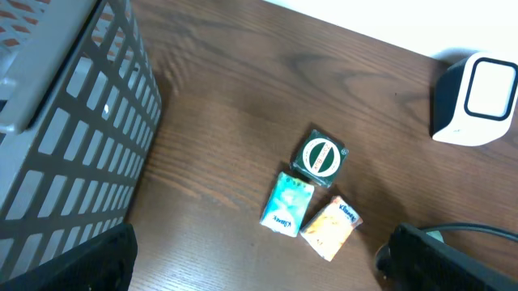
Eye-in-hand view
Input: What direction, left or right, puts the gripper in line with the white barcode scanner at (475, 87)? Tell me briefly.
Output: That's right.
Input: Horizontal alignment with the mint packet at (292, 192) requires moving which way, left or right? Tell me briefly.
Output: Easy: right.
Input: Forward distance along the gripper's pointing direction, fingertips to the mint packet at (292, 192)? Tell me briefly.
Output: Estimated 22 cm.
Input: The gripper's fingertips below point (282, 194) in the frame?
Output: Yes.
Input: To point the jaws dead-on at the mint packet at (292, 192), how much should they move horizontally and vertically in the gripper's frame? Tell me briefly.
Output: Move 4 cm to the right and 14 cm down.
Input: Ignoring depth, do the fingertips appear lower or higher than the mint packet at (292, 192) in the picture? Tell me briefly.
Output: In the picture, the fingertips appear lower than the mint packet at (292, 192).
